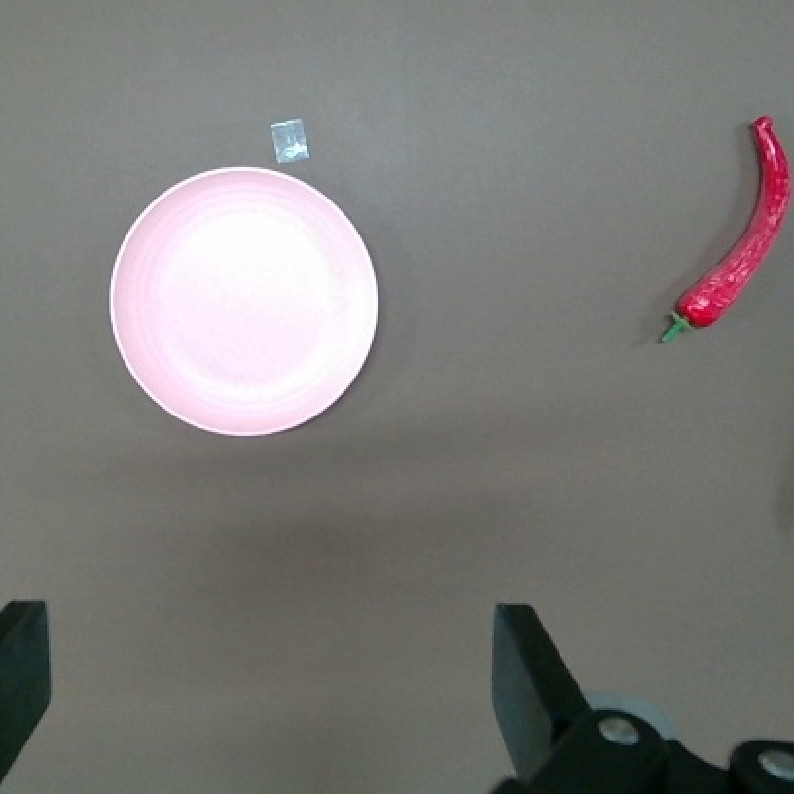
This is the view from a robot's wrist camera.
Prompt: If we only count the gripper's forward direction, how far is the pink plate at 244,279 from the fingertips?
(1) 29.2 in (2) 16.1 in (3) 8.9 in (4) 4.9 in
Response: 2

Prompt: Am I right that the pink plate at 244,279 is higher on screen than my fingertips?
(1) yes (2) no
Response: 1

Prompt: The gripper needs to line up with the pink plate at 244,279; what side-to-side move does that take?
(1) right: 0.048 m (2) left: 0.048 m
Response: 2

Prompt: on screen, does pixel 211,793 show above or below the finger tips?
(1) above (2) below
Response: 2

